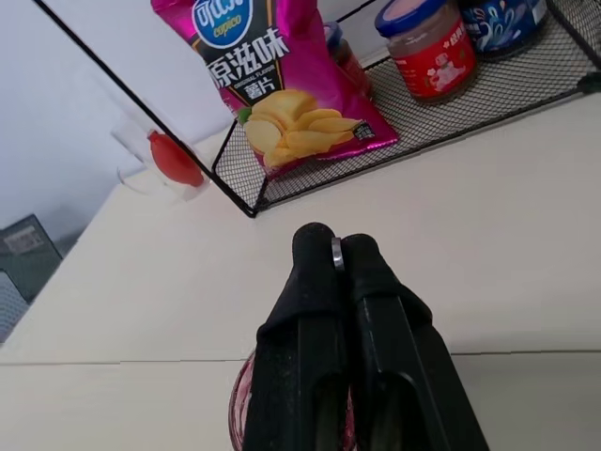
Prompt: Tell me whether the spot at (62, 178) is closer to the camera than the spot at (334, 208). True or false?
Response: False.

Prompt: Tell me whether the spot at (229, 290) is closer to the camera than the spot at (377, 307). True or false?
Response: False.

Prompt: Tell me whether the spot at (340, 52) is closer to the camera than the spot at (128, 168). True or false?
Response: True.

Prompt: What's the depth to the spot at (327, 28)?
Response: Approximately 343 mm.

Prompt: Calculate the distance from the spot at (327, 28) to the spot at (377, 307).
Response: Approximately 342 mm.

